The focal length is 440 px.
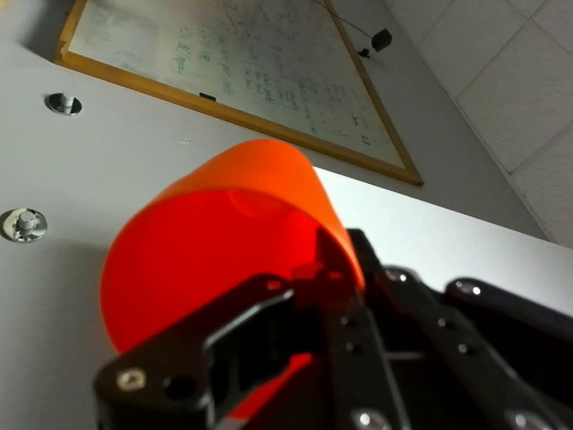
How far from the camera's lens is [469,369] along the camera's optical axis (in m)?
0.085

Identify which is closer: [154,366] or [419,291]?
[154,366]

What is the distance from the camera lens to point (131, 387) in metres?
0.081

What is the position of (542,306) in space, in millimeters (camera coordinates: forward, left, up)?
(117, -65, -23)

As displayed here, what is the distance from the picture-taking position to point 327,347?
9.1 cm

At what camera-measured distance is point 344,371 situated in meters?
0.082

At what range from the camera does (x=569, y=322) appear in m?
0.111

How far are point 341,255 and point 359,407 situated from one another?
0.070m

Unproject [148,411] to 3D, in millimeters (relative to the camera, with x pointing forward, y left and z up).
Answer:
(80, 26, -37)

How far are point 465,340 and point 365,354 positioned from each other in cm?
2.3

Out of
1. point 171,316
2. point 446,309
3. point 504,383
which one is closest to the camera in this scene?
point 504,383

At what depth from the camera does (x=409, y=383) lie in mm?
90

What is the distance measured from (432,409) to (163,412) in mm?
50

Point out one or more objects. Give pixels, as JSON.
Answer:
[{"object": "whiteboard", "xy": [236, 60]}]

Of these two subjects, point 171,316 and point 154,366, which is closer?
point 154,366

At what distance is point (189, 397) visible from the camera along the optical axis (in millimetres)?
86

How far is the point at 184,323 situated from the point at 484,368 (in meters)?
0.063

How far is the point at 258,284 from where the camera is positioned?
0.120 meters
